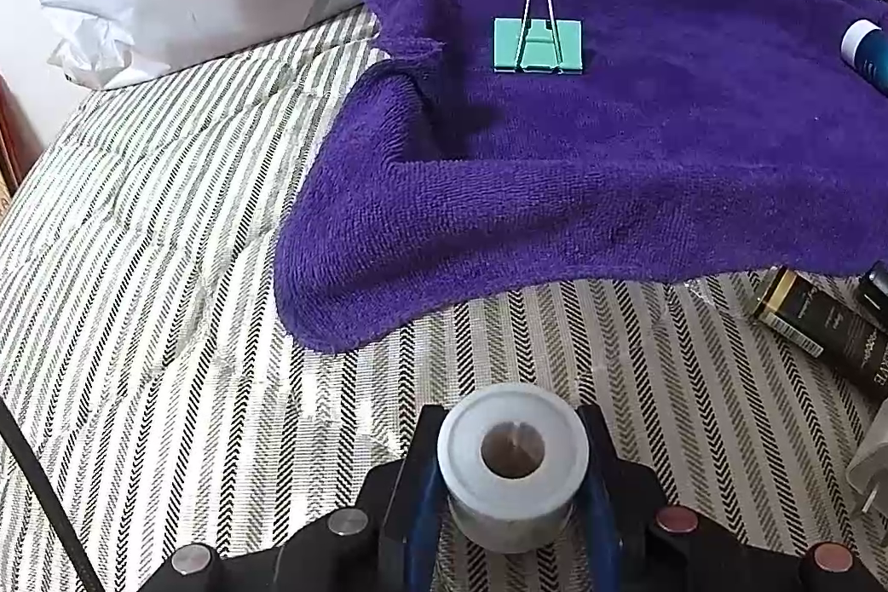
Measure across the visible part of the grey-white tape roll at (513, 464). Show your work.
True span ≈ 2.7 cm
Edge pixels: (446, 485), (588, 447)
Span in the image = √((588 − 446)² + (485 − 447)²) = 147 px
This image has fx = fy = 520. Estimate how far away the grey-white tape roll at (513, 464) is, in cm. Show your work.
Distance = focal length × true span / span in the image = 520 × 2.7 / 147 = 9.6 cm
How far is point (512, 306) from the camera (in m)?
0.15
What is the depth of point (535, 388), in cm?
10.2
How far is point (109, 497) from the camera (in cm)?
10.6
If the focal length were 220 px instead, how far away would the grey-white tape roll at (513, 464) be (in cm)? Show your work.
Distance = focal length × true span / span in the image = 220 × 2.7 / 147 = 4.0 cm
